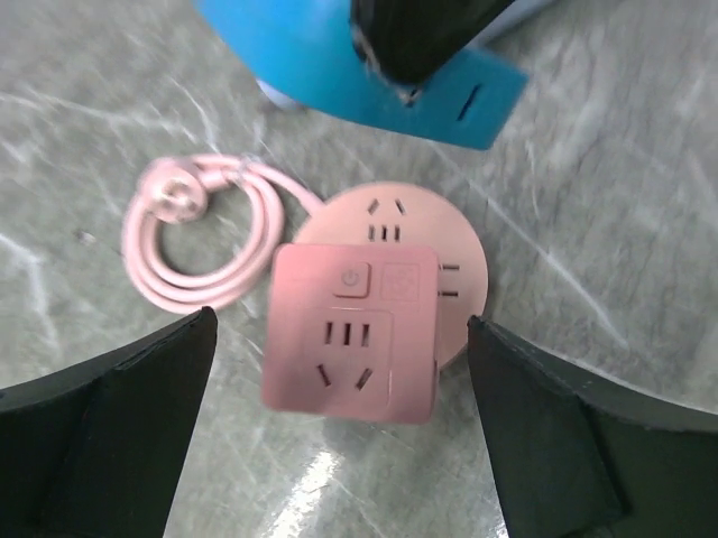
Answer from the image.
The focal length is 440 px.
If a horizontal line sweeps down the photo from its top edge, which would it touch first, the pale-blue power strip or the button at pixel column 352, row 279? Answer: The pale-blue power strip
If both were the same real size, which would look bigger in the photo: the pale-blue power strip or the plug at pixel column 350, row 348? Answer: The pale-blue power strip
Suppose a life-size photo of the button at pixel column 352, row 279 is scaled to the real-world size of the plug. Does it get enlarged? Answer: Yes
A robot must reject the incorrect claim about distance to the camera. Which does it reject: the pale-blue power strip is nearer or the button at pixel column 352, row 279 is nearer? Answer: The button is nearer
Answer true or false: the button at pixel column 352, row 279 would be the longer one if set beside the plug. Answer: False
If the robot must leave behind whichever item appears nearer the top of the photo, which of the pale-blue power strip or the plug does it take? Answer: The plug
